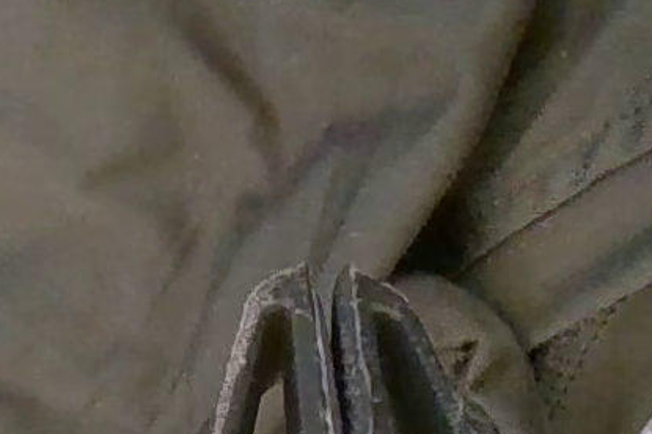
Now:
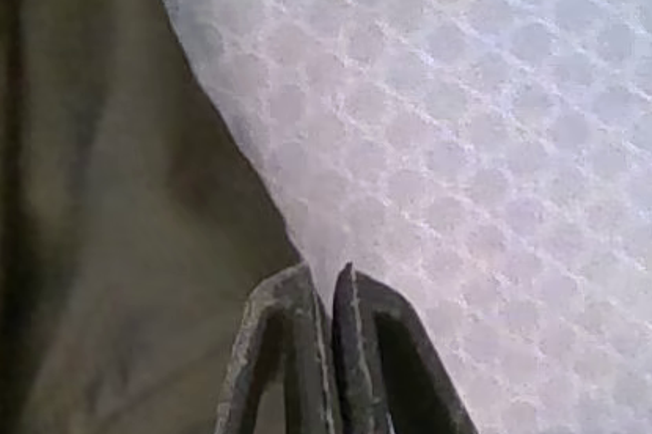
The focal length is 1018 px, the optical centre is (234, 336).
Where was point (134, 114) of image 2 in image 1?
out of view
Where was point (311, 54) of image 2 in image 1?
out of view
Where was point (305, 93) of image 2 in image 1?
out of view
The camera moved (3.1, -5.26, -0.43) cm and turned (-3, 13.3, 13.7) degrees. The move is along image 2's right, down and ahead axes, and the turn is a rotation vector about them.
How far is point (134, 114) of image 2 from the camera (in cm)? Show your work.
Match in image 1: out of view, so can't triangulate
Depth by eye ≈ 14.6 cm
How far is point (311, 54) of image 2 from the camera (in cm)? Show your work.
Match in image 1: out of view, so can't triangulate
Depth by eye ≈ 16.1 cm
